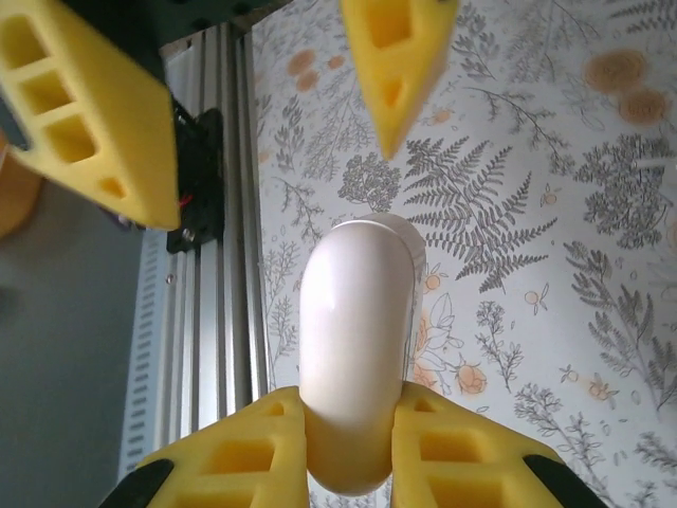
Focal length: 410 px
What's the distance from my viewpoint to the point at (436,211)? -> around 12.8 inches
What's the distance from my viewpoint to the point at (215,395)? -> around 13.7 inches
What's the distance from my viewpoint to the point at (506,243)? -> around 11.3 inches
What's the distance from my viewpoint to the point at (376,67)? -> around 3.7 inches
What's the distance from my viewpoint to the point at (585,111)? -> around 11.9 inches
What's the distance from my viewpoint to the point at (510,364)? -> around 10.0 inches
